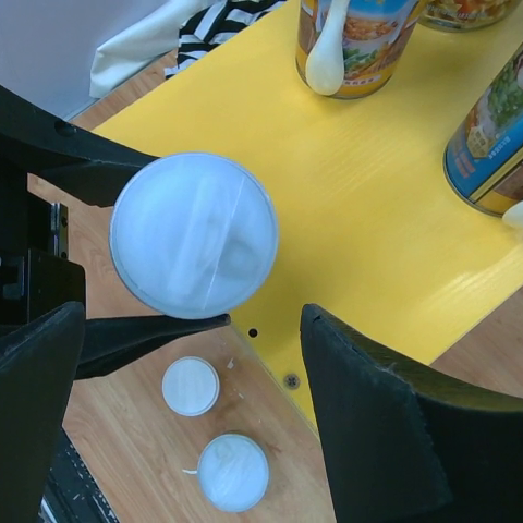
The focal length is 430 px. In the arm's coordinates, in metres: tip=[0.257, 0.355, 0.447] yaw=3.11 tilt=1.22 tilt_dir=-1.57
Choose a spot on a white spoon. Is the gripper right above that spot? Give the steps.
White spoon: at (325, 71)
Spot straight below the gripper: (196, 323)
Offset right in the image: about 0.069 m
Offset up in the image: about 0.152 m
Image right, in the arm's axes = (cos(yaw), sin(yaw)) = (cos(3.11), sin(3.11)) = (-1.000, 0.032)
Image up, in the arm's axes = (-sin(yaw), cos(yaw)) = (-0.032, -1.000)
Move = offset right * image right + offset up * image up = 0.069 * (-1.000, 0.032) + 0.152 * (-0.032, -1.000) = (-0.074, -0.150) m
Goal = tip + move = (0.257, 0.355) + (-0.074, -0.150) = (0.183, 0.205) m
Distance to move = sqrt((-0.074)^2 + (-0.150)^2) = 0.167 m
Lined up (within 0.02 m)? 0.167 >= 0.02, so no
